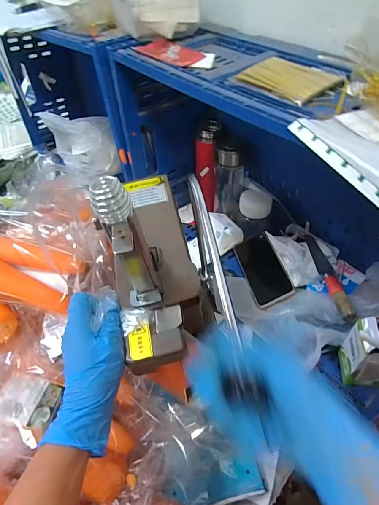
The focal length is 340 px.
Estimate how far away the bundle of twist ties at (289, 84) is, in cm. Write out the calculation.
Edge pixels: (234, 77), (344, 80)
Real size ≈ 14.6 cm
Size in the image = √((344 - 234)² + (80 - 77)²) = 110 px
Depth = focal length · real size / size in the image = 340 · 14.6 / 110 = 45.1 cm
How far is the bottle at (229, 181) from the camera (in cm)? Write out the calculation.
Edge pixels: (231, 145), (229, 217)
Real size ≈ 15.5 cm
Size in the image = √((231 - 229)² + (217 - 145)²) = 72 px
Depth = focal length · real size / size in the image = 340 · 15.5 / 72 = 73.2 cm
